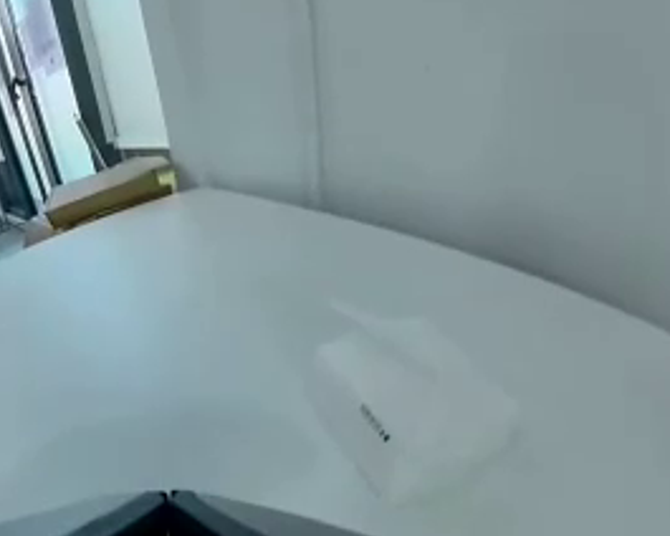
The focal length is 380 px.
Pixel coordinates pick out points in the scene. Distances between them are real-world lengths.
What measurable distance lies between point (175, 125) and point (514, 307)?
71.7cm

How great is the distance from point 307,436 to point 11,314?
40.7 cm

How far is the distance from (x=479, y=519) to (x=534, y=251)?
39.9cm

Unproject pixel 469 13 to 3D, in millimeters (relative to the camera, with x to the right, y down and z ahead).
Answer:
(181, -303, 453)

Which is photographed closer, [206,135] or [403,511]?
[403,511]

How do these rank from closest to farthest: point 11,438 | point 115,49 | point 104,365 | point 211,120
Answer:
point 11,438 → point 104,365 → point 211,120 → point 115,49

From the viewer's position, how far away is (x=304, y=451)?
0.250 meters

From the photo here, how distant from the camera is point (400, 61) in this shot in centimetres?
52.1

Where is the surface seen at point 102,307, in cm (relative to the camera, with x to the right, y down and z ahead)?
(-27.0, 4.4, 39.0)

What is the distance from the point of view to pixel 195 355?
32.9cm

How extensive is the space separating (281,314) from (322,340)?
0.186 feet

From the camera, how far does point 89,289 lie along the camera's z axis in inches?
16.70

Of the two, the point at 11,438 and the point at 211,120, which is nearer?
the point at 11,438

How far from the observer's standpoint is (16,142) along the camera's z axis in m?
2.157

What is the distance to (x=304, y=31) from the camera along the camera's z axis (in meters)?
0.559

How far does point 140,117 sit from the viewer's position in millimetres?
1386

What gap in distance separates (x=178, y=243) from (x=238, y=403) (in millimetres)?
339

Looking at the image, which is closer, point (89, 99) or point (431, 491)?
point (431, 491)

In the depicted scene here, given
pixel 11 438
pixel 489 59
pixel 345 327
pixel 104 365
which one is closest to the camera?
pixel 11 438

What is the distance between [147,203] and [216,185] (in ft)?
0.497

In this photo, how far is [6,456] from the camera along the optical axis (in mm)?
197

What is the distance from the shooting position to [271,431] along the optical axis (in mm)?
263

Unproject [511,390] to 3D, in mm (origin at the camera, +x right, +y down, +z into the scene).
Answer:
(146, 93, 311)
